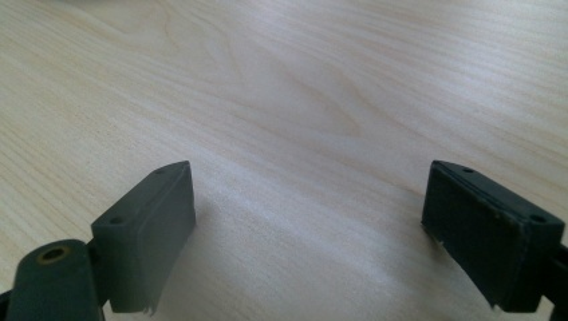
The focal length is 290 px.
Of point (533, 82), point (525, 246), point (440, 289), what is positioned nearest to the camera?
point (525, 246)

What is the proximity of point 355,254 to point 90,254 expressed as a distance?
96mm

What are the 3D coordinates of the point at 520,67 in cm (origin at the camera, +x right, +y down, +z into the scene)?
(13.8, -5.5, 16.8)

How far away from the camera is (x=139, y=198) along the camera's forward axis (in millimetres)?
74

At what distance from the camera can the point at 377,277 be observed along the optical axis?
0.388 ft

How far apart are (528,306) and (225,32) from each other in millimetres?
202

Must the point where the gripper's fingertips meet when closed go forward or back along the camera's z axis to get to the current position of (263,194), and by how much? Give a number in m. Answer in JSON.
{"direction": "forward", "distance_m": 0.027}

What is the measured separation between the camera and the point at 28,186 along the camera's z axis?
15.0cm

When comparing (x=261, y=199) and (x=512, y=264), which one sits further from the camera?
(x=261, y=199)

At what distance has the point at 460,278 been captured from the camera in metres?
0.12

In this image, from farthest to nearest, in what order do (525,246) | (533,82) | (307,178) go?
(533,82), (307,178), (525,246)

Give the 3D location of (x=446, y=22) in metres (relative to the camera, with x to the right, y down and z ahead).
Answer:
(0.108, -0.092, 0.190)

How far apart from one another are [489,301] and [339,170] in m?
0.08

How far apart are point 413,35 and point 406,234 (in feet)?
0.43

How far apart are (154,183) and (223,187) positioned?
6.1 centimetres

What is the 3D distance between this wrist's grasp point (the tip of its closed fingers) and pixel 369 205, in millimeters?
39

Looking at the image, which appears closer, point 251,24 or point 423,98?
point 423,98

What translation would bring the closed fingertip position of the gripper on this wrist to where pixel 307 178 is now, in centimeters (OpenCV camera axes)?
(0.3, 0.0, 2.9)

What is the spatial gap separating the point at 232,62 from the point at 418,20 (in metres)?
0.13

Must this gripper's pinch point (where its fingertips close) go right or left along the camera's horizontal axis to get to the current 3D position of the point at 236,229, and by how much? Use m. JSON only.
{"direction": "left", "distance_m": 0.030}

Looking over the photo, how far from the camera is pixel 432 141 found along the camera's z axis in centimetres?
14.8

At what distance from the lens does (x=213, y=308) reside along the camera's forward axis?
11.6cm

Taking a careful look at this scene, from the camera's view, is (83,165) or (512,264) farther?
(83,165)

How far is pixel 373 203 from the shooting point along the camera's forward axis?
13.4cm

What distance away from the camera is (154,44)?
19.6 centimetres

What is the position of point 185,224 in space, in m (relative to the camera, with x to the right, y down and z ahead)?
(-0.032, 0.021, 0.095)

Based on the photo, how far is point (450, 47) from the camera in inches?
7.04
